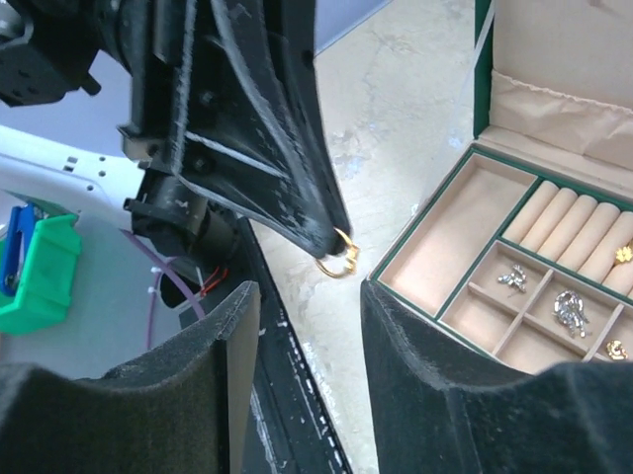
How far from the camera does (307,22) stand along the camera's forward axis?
0.584 feet

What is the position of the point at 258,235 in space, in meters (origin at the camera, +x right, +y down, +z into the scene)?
(-0.073, -0.002, 0.543)

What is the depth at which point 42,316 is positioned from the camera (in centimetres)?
60.1

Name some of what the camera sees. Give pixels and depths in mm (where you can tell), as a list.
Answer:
- small gold ring [340,259]
- green bin [35,276]: 595 mm

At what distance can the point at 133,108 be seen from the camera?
18.2 centimetres

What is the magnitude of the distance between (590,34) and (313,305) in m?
0.331

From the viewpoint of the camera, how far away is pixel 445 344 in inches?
3.46

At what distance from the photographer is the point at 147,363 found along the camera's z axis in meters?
0.075

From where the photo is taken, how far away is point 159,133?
0.612 ft

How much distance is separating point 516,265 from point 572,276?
0.136ft

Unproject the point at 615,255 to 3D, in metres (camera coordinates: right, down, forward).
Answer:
(0.214, 0.013, 0.306)

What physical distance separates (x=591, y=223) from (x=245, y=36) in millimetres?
293

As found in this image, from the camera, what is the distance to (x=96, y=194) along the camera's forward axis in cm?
40.8

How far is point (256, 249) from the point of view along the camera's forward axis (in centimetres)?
52.6

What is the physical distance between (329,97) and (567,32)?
0.348 meters

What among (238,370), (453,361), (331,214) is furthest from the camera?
(331,214)

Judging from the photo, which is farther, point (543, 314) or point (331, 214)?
point (543, 314)

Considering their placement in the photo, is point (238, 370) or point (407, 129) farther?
point (407, 129)
